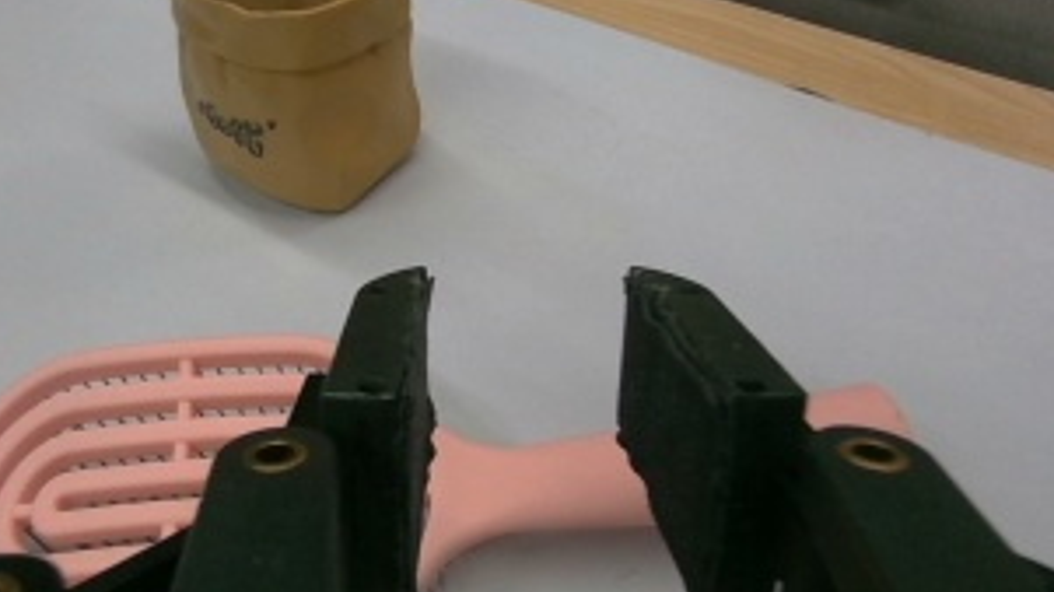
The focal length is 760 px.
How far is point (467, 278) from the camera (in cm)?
24.6
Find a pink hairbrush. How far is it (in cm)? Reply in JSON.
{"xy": [71, 485], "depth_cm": 16.3}
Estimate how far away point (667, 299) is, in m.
0.092
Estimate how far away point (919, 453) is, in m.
0.068
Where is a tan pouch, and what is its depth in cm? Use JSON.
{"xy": [295, 47], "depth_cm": 22.0}
